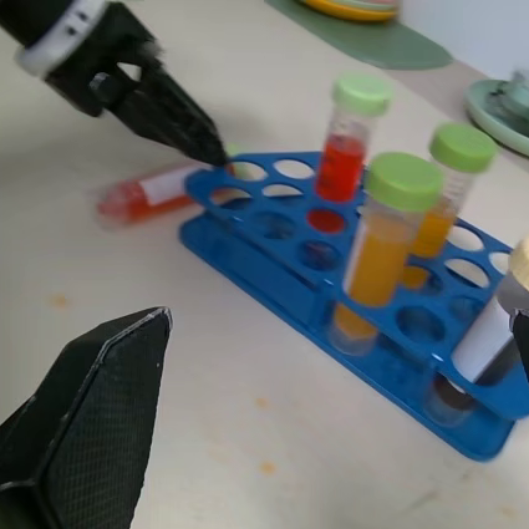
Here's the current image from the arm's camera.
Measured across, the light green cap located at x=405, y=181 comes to 0.03 m.
